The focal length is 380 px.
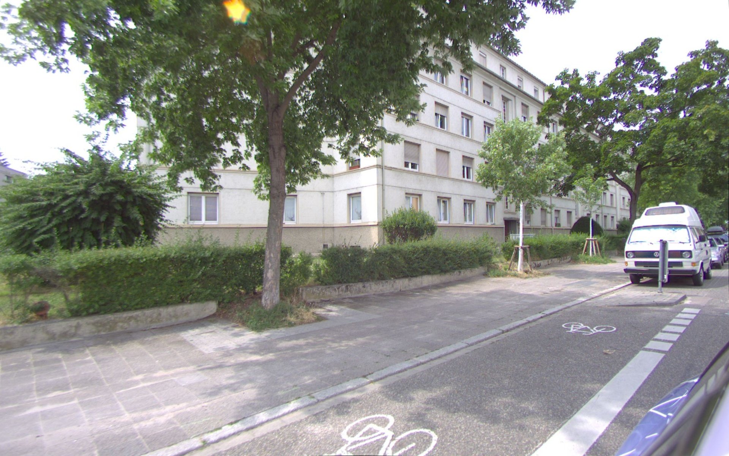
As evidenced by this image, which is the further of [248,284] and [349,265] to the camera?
[349,265]

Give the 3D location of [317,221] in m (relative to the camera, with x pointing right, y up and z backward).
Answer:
(-2.52, 0.11, -22.91)

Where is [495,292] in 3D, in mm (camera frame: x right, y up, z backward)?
(3679, -1781, -10235)

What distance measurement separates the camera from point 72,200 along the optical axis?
890cm

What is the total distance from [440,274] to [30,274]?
9920mm

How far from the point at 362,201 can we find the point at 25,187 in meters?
15.0

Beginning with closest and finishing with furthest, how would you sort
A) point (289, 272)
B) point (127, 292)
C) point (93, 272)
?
point (93, 272) → point (127, 292) → point (289, 272)

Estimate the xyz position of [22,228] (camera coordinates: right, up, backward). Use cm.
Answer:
(-773, -11, -864)

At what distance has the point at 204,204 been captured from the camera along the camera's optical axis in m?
20.9

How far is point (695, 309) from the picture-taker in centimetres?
747

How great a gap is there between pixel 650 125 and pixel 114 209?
87.8 ft

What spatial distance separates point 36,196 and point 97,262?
4429mm

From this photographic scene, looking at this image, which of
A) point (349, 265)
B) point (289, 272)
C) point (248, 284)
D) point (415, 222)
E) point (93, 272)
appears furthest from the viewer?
point (415, 222)

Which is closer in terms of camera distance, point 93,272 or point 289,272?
point 93,272

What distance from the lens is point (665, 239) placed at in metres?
9.44

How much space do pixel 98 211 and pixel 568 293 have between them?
11975mm

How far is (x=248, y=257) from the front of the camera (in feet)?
25.6

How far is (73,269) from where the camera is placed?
569 cm

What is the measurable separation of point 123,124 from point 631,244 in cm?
1391

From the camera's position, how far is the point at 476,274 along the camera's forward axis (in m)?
13.6

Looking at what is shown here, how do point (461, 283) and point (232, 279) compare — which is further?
point (461, 283)

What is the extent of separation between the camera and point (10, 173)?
359 inches

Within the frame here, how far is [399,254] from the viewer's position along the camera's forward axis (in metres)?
10.9
